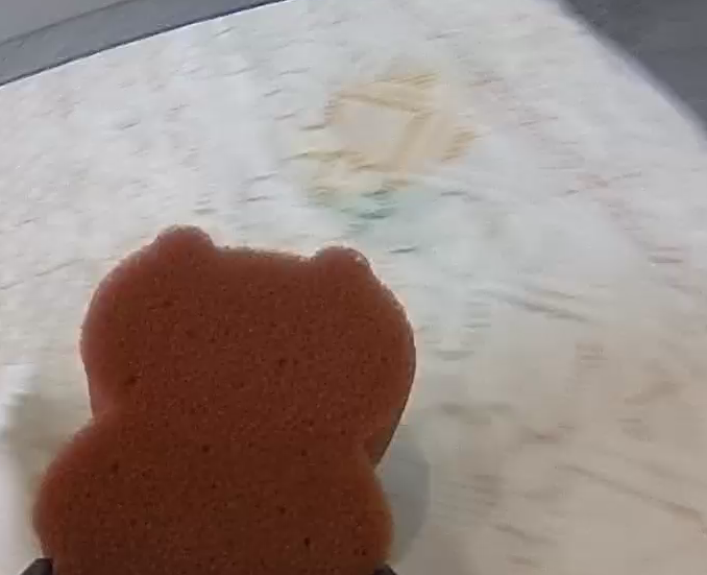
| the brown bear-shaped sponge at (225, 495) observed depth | 4.6in |
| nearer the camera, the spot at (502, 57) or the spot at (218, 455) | the spot at (218, 455) |
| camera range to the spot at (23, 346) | 10.7in |
